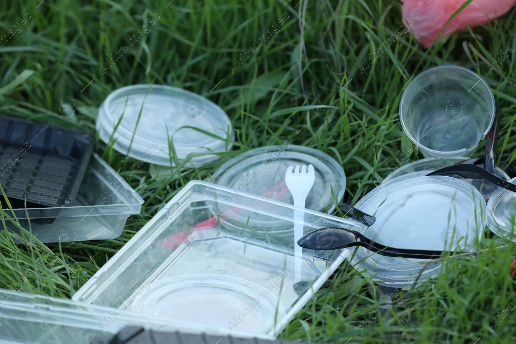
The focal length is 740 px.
Question: From the camera, how far is the round plastic lid seen at (212, 301)? Answer in millimeters. Digits only.
Answer: 559

Question: Please report the distance between the lens and the rectangular plastic container seen at (219, 263). Answer in millimeters. Digits only.
Answer: 600

Question: i need the depth for the dome-shaped plastic lid seen at (163, 124)
Answer in millimeters. Digits only.
Answer: 747

